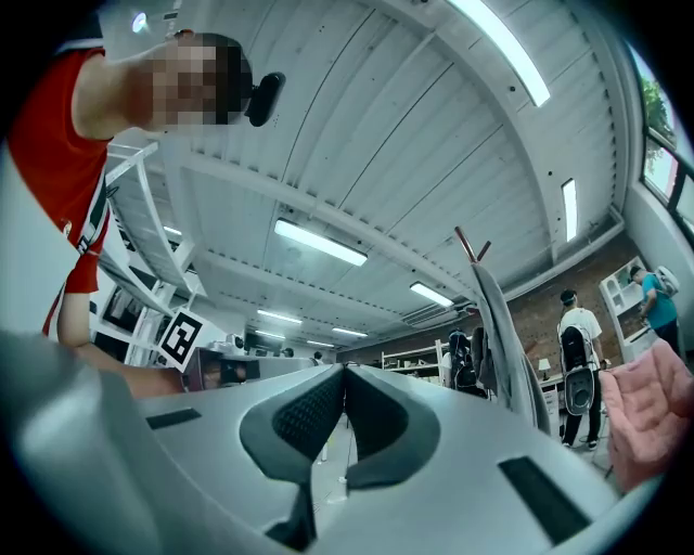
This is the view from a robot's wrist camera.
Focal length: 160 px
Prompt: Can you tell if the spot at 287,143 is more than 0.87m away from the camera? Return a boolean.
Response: true

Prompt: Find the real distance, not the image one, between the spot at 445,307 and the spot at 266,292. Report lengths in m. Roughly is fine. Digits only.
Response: 4.6

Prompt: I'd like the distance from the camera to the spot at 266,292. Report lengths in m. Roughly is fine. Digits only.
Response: 3.9

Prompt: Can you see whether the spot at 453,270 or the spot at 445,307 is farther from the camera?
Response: spot at 445,307

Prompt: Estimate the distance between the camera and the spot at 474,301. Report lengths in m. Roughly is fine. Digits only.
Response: 3.4

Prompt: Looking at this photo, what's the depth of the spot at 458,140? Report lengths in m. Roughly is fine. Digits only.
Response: 1.1

